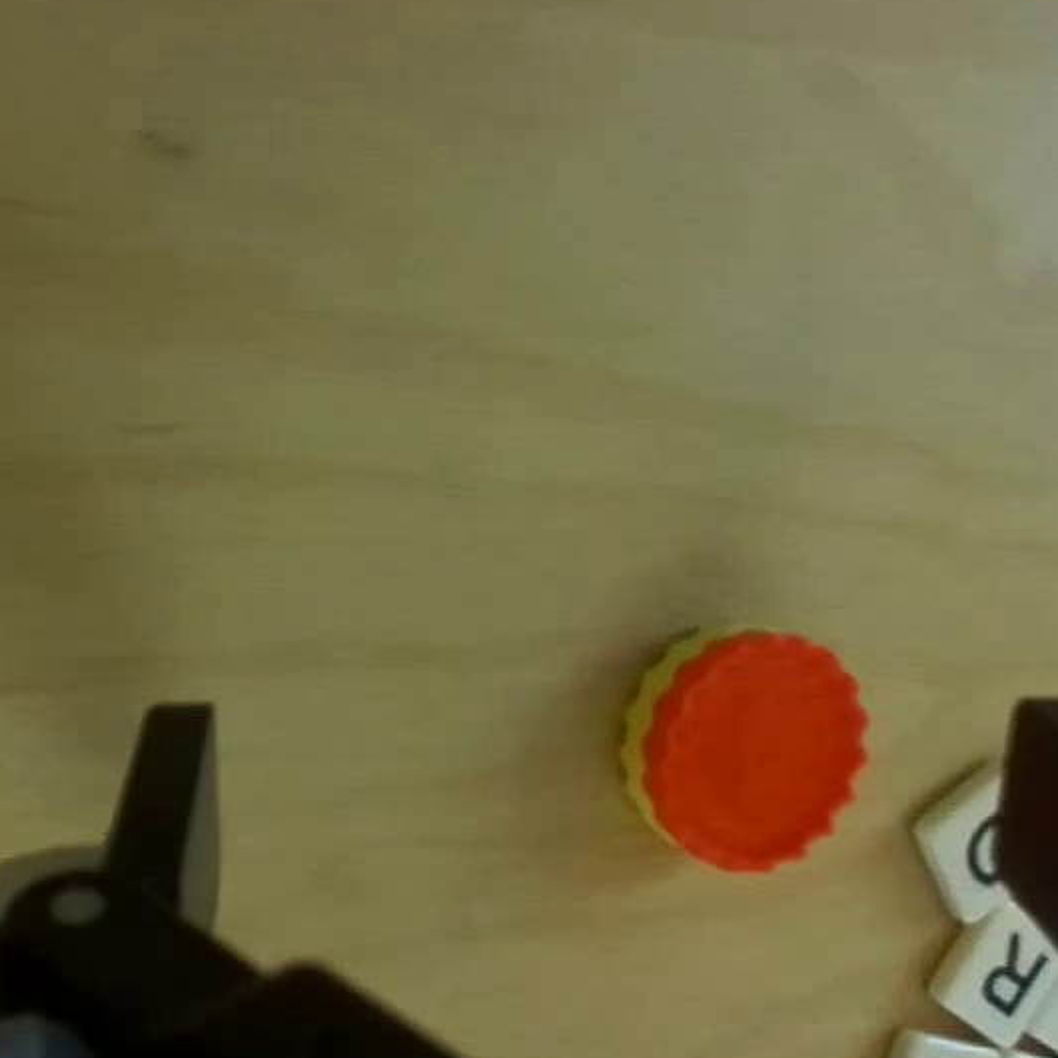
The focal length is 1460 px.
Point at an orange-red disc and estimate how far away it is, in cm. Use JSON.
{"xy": [763, 753], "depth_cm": 19.0}
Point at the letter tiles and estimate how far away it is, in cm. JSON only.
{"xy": [997, 977], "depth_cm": 22.2}
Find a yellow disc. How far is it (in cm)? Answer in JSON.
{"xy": [633, 753], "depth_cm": 19.1}
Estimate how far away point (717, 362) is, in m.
0.192
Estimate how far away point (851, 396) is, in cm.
20.0
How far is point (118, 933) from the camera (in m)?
0.111
